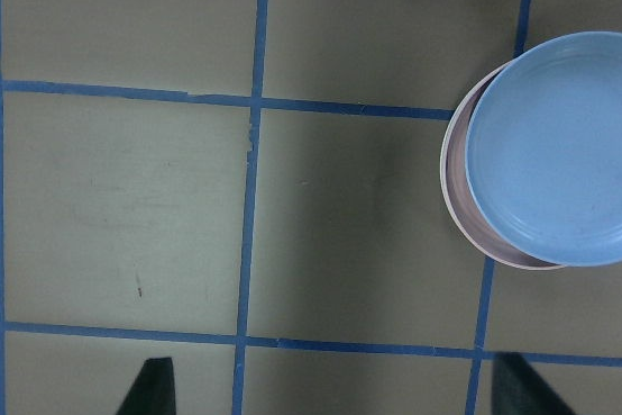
The Euclidean distance from the gripper fingertips to the blue plate near [557, 137] is 41 centimeters.
In the left-right direction, the pink plate near [467, 216] is displaced from the claw by 15 centimeters right.
Along the tool axis, the pink plate near [467, 216] sits beyond the tool tip by 32 centimeters.
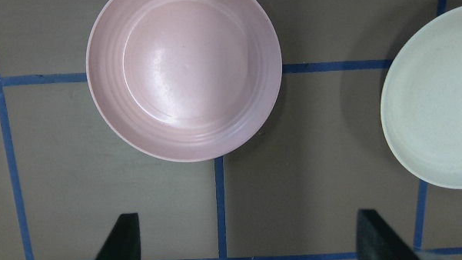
The Euclidean distance from the gripper fingertips to the pink plate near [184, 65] is 24 centimeters.
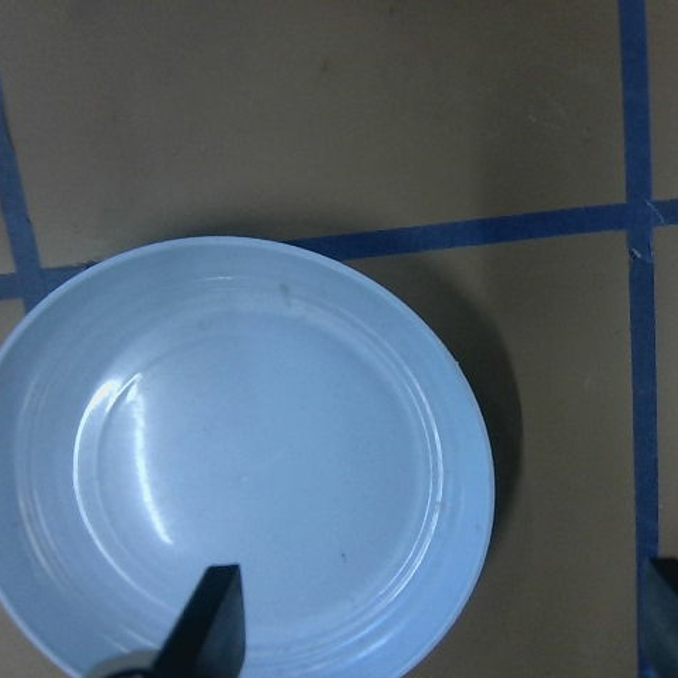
The Euclidean distance from the gripper fingertips to the blue plate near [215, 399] is 14 centimeters.
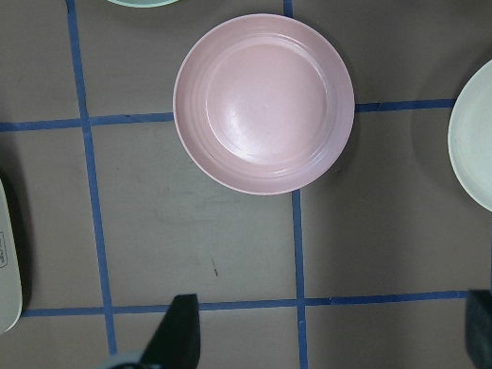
The Euclidean distance from the gripper fingertips to the pink plate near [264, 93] is 37 centimeters.
